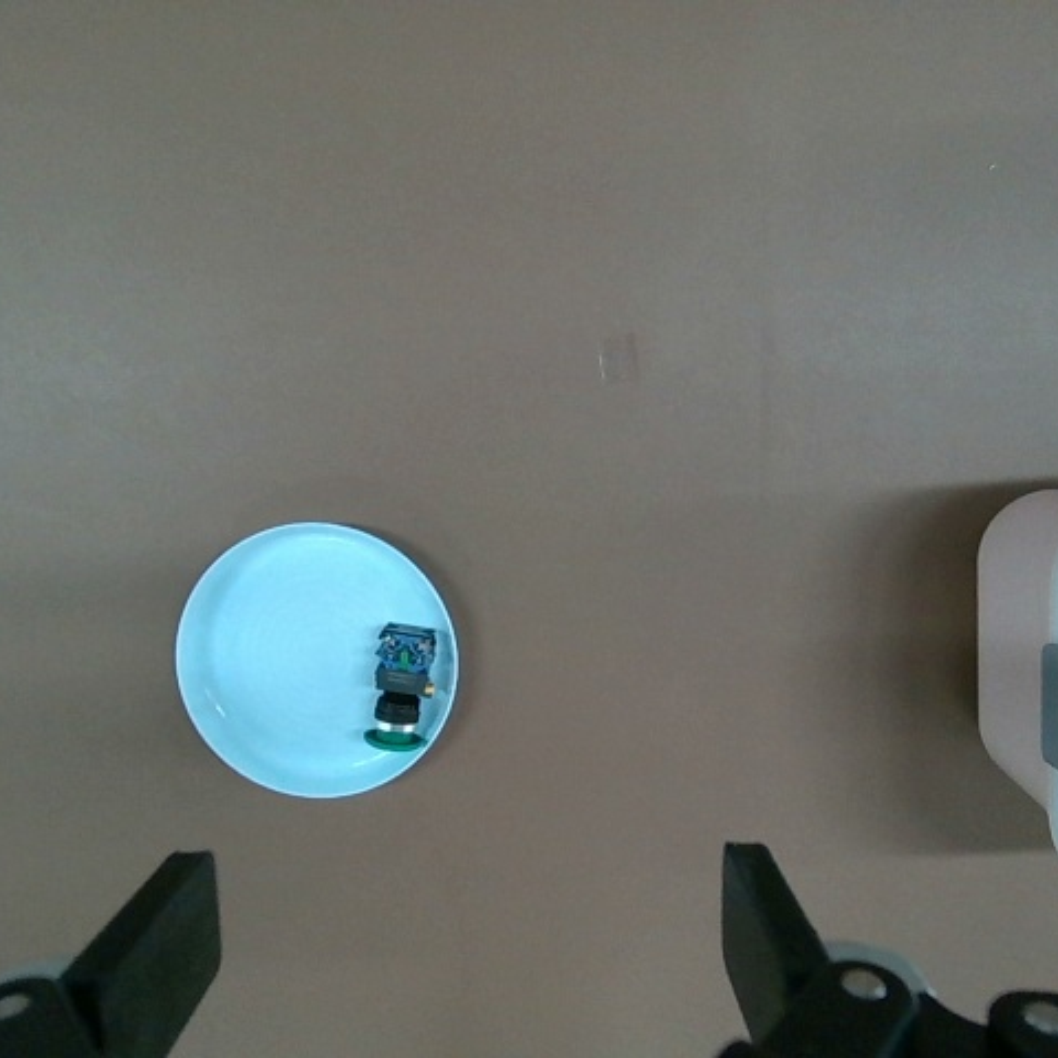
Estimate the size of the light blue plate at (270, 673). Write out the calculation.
True span ≈ 18.5 cm
Edge pixels: (175, 660), (457, 660)
Span in the image = 457 − 175 = 282 px
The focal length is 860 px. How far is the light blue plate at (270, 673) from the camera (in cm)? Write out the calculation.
Depth = focal length × true span ÷ span in the image = 860 × 18.5 ÷ 282 = 56.4 cm
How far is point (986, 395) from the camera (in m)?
0.550
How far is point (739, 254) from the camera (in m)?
0.541
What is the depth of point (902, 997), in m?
0.102
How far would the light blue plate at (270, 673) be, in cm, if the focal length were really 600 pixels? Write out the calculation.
Depth = focal length × true span ÷ span in the image = 600 × 18.5 ÷ 282 = 39.4 cm
